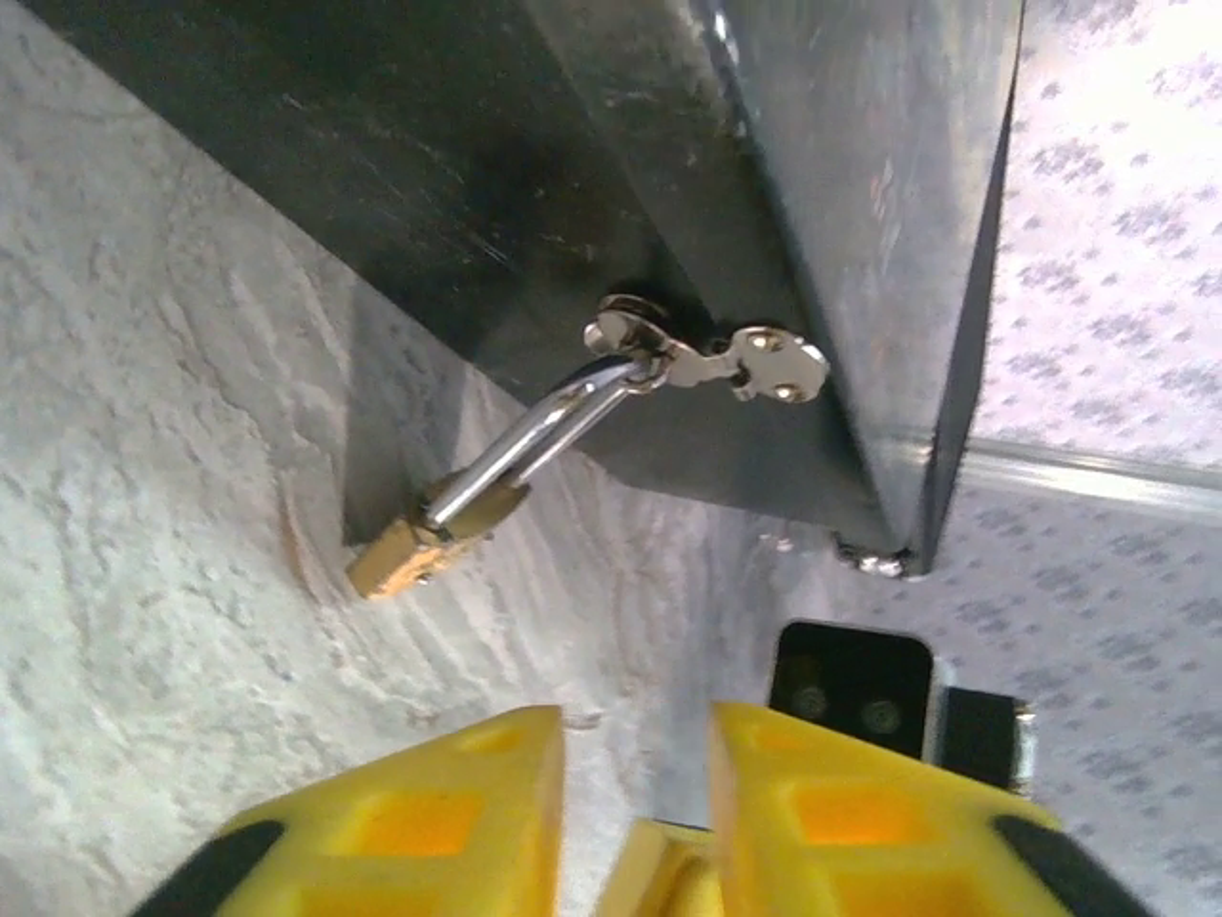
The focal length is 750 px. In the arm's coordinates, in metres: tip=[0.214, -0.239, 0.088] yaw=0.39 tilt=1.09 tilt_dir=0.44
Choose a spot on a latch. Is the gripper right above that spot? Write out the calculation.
Latch: pixel (766, 362)
Where the gripper would land: (238, 588)
Error right in the picture ≈ 0.038 m
Error up in the picture ≈ 0.040 m
Picture right, in the arm's axes = (cos(yaw), sin(yaw)) = (cos(0.39), sin(0.39)) = (0.925, 0.380)
Picture up, in the arm's axes = (-sin(yaw), cos(yaw)) = (-0.380, 0.925)
Move = error right * picture right + error up * picture up = 0.038 * (0.925, 0.380) + 0.040 * (-0.380, 0.925) = (0.020, 0.051) m
Target = tip + move = (0.214, -0.239) + (0.020, 0.051) = (0.234, -0.188) m
Length of the move = sqrt(0.020^2 + 0.051^2) = 0.055 m
Lined up (within 0.02 m)? 0.055 >= 0.02, so no
